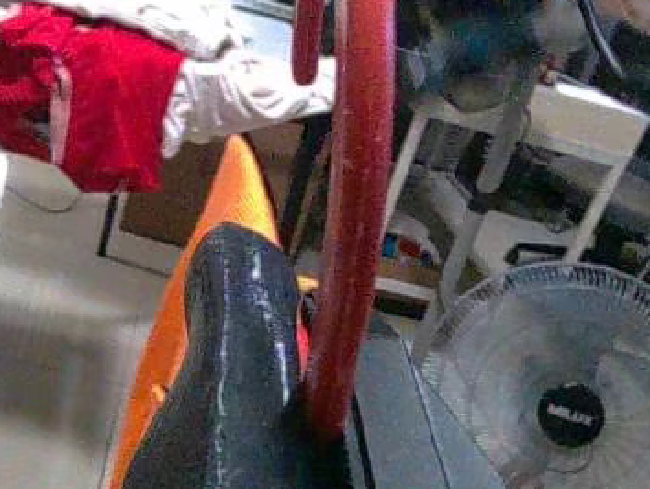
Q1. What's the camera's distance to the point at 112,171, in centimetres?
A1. 85.6 cm.

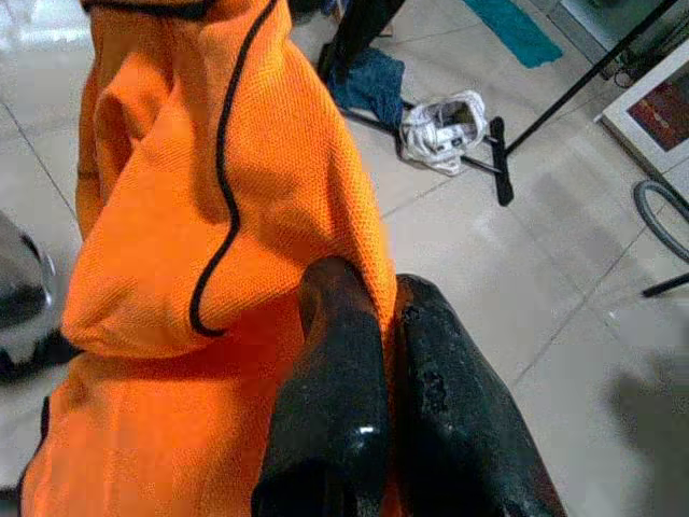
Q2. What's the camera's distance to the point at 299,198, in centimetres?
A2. 10.4 cm.

